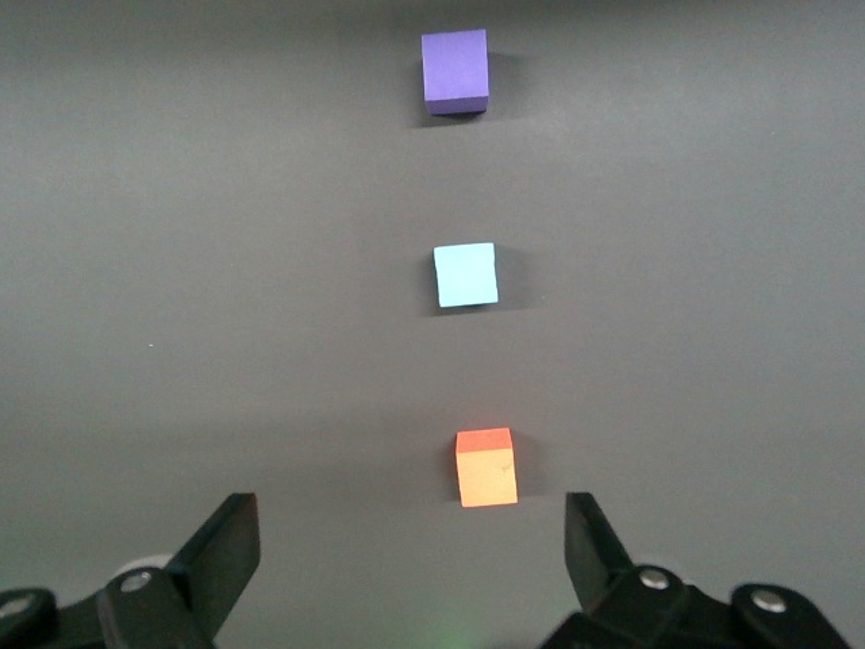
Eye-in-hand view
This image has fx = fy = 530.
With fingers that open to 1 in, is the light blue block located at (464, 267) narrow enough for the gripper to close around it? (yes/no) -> No.
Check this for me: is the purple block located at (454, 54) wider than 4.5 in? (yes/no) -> No.
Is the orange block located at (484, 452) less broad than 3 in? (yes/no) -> Yes.
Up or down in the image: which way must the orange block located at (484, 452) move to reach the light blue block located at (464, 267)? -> Up.
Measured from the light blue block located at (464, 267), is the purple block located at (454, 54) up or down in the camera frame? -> Up.
